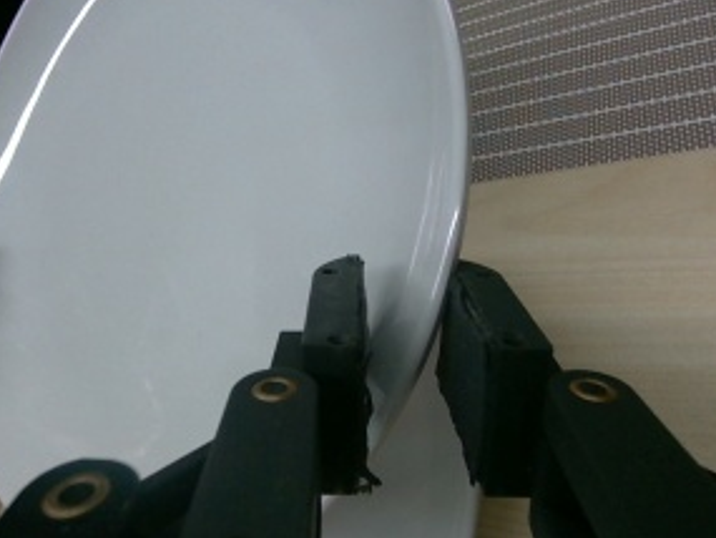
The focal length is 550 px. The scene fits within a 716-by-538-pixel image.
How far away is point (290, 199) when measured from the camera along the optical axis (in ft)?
0.454

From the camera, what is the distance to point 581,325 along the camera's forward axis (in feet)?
0.562

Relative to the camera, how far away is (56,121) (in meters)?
0.197

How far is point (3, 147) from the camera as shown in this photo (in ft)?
0.661

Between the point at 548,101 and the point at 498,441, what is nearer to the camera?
the point at 498,441

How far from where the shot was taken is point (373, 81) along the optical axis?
116 mm

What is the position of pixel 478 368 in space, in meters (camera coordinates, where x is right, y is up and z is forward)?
(0.017, -0.014, 0.076)

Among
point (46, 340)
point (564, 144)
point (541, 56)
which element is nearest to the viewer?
point (46, 340)

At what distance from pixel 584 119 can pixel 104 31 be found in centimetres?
18.0

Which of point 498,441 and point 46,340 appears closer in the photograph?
point 498,441

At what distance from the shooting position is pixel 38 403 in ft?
0.588

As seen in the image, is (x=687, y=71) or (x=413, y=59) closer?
(x=413, y=59)

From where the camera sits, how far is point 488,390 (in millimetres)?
74

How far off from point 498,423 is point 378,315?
0.102ft

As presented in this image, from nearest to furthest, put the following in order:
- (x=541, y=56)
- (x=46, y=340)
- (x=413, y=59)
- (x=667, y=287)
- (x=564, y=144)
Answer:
(x=413, y=59), (x=667, y=287), (x=46, y=340), (x=564, y=144), (x=541, y=56)

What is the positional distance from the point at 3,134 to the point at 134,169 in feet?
0.207

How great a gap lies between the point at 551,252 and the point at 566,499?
13.2cm

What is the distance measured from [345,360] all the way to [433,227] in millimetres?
29

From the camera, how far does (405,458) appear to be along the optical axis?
0.577ft

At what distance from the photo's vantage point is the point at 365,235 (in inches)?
4.37

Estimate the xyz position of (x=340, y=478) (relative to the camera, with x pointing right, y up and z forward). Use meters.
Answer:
(-0.002, -0.030, 0.078)

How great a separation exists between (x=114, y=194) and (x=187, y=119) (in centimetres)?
3.8

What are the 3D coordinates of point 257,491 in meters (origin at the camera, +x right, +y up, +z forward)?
(-0.010, -0.021, 0.053)
